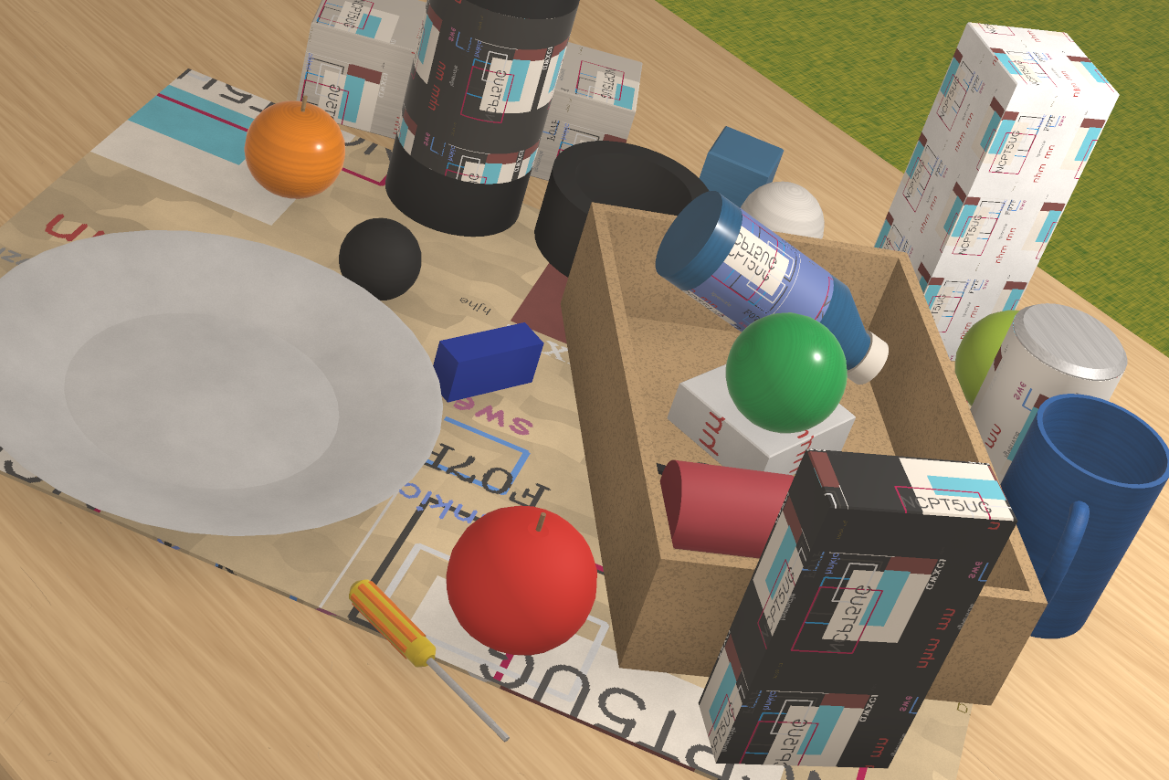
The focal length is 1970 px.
(1) Who's closer to the camera, the spot at pixel 1077,298 or the mug @ 1079,504? Use a full sentence.
Solution: Comparing the spot at pixel 1077,298 and the mug @ 1079,504, the smaller distance from the camera belongs to the mug @ 1079,504.
(2) So how far away from us is the spot at pixel 859,227 in this picture? Use a full sentence.
Solution: The camera is separated from the spot at pixel 859,227 by 53.8 in.
(3) Tell me: the block @ 487,361 or the screwdriver @ 408,639, which is nearer the camera? Use a full sentence.
Solution: Comparing the block @ 487,361 with the screwdriver @ 408,639, the nearer to the camera is the screwdriver.
(4) How far is the cylinder @ 721,507 from me, looking through this camera? Use a full sentence.
Solution: The distance between the camera and the cylinder @ 721,507 comes out to 40.0 in.
(5) Quick one: the spot at pixel 1025,299 or the spot at pixel 824,346, which is farther out from the camera? Use a full sentence.
Solution: Of the pair the spot at pixel 824,346 and the spot at pixel 1025,299, the one farther out is the spot at pixel 1025,299.
